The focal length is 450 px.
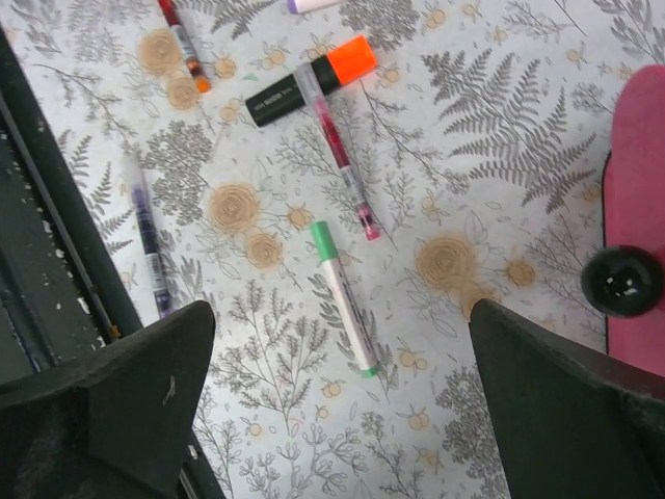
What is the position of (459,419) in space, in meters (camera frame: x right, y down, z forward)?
(0.095, 0.127, 0.331)

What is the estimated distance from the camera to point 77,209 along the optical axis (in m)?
0.378

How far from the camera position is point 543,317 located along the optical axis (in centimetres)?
32.9

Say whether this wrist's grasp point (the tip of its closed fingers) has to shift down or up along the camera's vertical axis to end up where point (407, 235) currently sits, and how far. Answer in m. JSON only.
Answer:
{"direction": "up", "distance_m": 0.031}

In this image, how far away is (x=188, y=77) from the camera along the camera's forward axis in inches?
14.68

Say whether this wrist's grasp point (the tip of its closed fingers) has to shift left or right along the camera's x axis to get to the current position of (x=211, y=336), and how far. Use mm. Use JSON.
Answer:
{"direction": "left", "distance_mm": 43}

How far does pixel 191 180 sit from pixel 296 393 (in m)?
0.189

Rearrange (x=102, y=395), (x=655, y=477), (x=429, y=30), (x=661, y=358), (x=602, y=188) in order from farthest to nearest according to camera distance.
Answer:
(x=429, y=30) > (x=602, y=188) > (x=661, y=358) > (x=102, y=395) > (x=655, y=477)

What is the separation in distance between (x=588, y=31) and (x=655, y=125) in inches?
8.52

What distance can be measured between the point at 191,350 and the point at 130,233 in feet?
0.900

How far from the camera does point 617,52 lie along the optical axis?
337 mm

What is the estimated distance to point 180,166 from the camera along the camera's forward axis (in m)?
0.368

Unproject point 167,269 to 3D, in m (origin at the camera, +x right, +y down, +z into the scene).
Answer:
(-0.132, 0.016, 0.363)

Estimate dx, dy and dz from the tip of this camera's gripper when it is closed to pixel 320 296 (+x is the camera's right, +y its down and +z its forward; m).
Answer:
(-0.012, 0.017, 0.199)

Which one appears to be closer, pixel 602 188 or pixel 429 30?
pixel 602 188

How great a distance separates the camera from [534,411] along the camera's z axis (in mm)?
98

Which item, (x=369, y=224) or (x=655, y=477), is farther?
(x=369, y=224)

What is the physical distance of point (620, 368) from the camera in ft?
0.281

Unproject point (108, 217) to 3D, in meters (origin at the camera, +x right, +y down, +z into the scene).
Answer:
(-0.183, -0.026, 0.371)

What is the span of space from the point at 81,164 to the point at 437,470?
37.4 centimetres

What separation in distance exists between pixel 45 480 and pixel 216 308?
29.4 centimetres

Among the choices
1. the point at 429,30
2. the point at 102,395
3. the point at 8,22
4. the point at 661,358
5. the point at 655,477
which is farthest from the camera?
the point at 8,22

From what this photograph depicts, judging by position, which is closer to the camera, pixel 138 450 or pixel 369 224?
pixel 138 450

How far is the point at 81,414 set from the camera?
76mm

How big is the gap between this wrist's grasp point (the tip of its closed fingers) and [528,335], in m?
0.062

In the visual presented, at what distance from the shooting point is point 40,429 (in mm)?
66

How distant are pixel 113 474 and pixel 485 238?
0.992ft
